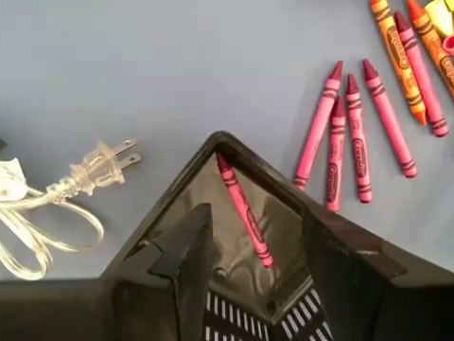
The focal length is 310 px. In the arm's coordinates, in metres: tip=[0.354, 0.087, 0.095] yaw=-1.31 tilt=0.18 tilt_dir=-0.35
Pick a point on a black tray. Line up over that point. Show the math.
Black tray: at (237, 275)
Spot straight below the gripper: (227, 167)
Error right in the picture ≈ 0.009 m
Error up in the picture ≈ -0.084 m
Picture right, in the arm's axes = (cos(yaw), sin(yaw)) = (cos(-1.31), sin(-1.31)) = (0.258, -0.966)
Picture up, in the arm's axes = (-sin(yaw), cos(yaw)) = (0.966, 0.258)
Move = error right · picture right + error up · picture up = 0.009 · (0.258, -0.966) + (-0.084) · (0.966, 0.258) = (-0.079, -0.030) m
Goal = tip + move = (0.354, 0.087) + (-0.079, -0.030) = (0.275, 0.057) m
Distance to move = √((-0.079)² + (-0.030)²) = 0.085 m
Lined up before the move (within 0.02 m)? 0.085 ≥ 0.02, so no
